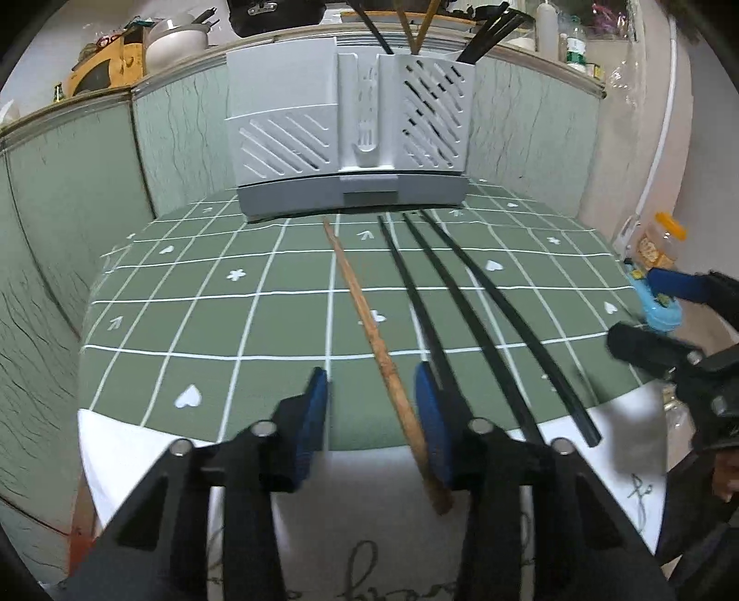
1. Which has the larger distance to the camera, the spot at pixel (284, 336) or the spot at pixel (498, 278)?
My answer is the spot at pixel (498, 278).
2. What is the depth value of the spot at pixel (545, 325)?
Close to 15.7 centimeters.
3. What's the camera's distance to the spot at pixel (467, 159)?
It's 57.5 centimeters away.
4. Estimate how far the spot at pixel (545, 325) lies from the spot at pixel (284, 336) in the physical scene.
15.9 centimeters
